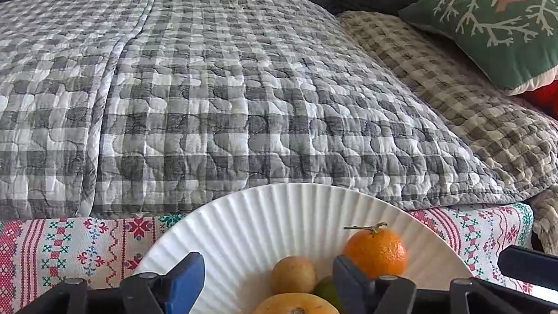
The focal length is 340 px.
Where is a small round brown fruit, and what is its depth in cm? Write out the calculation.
Location: (292, 274)
Edges: (271, 275), (315, 273)
Size in the image = sqrt((315 - 271)^2 + (275 - 273)^2) = 44 px
Real size: about 2.4 cm
Depth = focal length * real size / size in the image = 340 * 2.4 / 44 = 18.5 cm
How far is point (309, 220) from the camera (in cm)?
21.5
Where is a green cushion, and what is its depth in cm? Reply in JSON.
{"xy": [528, 33], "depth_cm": 31.9}
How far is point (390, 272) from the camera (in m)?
0.177
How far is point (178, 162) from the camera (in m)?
0.234
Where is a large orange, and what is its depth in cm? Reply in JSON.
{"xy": [376, 250], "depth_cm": 18.3}
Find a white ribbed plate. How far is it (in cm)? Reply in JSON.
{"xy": [244, 231], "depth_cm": 20.0}
